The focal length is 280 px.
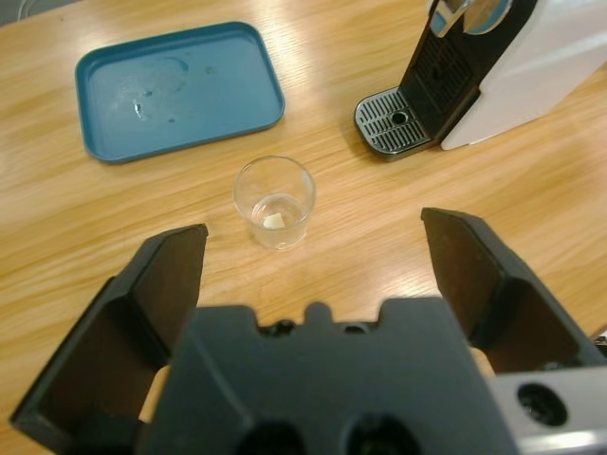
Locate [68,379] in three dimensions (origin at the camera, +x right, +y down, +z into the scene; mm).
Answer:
(-50, 28, 57)

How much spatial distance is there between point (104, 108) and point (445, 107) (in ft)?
1.309

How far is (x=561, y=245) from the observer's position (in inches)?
13.47

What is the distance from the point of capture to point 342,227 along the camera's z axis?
0.329 m

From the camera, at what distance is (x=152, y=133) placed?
1.110ft

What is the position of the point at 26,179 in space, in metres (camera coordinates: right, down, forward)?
(-0.325, -0.076, 0.314)

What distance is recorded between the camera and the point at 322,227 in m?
0.327

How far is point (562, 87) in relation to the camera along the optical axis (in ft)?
1.032

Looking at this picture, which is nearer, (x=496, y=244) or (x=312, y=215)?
(x=496, y=244)

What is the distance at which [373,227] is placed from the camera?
33.1 cm

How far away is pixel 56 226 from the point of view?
1.000 ft

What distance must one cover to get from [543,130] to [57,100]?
0.639 m

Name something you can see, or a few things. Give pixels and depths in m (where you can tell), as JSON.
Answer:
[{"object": "little coffee", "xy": [273, 221]}, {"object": "blue tray", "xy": [177, 87], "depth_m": 0.356}, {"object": "clear glass", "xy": [273, 201]}]

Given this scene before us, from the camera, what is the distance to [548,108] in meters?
0.363

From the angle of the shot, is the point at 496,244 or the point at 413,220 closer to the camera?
the point at 496,244

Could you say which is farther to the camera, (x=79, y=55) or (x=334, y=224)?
(x=79, y=55)

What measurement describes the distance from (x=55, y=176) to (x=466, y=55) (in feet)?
1.462

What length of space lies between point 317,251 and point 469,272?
0.775 feet
